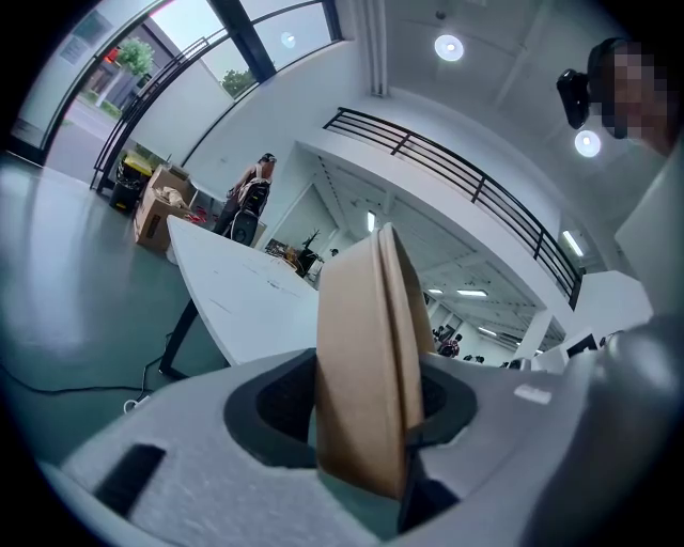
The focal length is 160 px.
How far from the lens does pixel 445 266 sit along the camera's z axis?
12.121 feet

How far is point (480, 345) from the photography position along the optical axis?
15.866 ft

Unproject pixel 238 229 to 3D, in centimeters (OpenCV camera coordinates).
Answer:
(-121.5, -49.5, 162.9)

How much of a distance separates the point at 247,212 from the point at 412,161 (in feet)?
8.437

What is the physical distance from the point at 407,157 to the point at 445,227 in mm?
1319

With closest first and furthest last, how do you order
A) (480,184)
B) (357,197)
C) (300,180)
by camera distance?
(480,184) < (300,180) < (357,197)

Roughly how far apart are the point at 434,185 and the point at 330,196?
3.239 m

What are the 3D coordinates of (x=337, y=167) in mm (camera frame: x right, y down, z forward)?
(-161, -2229, 3066)

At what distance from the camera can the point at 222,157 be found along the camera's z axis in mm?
1700

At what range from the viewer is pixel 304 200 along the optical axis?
12.416ft

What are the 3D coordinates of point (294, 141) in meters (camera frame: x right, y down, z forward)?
(-0.937, -2.438, 2.451)

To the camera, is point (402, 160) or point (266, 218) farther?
point (266, 218)

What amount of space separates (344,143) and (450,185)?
185.0 cm

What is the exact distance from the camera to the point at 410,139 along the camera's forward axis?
7.420ft

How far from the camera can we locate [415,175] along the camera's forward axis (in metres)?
2.041

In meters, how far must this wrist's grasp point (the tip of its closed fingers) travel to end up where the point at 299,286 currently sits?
0.707

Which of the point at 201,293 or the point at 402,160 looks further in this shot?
the point at 402,160

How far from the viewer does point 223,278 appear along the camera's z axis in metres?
0.356

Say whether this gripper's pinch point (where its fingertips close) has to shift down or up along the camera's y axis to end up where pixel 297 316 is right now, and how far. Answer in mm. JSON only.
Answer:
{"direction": "down", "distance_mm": 84}

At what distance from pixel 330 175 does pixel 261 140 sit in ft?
6.298

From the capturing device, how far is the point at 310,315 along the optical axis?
0.550 metres

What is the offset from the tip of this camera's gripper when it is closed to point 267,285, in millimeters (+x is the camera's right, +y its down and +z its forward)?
(-272, -7, 411)

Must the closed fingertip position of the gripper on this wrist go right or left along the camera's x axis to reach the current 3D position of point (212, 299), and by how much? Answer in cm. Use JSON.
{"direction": "left", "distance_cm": 26.5}

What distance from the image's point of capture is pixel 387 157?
2130 millimetres

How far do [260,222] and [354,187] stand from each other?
2.194 meters

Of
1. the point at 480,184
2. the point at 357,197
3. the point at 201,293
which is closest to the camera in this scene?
the point at 201,293

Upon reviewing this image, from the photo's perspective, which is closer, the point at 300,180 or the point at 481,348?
the point at 300,180
